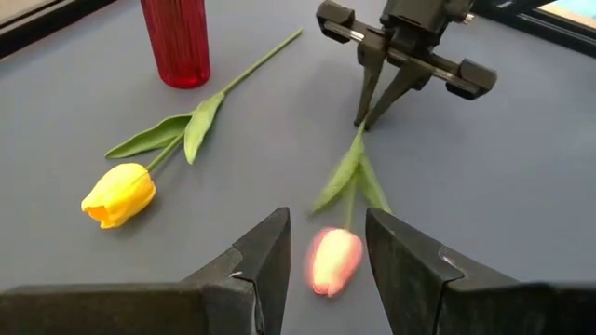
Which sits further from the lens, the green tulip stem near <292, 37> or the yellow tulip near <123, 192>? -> the green tulip stem
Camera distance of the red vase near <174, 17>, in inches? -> 9.9 inches
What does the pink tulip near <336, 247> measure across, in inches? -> 1.5 inches
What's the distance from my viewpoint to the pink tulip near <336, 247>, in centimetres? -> 21.7 centimetres
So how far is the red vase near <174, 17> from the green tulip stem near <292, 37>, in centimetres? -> 17.5 centimetres
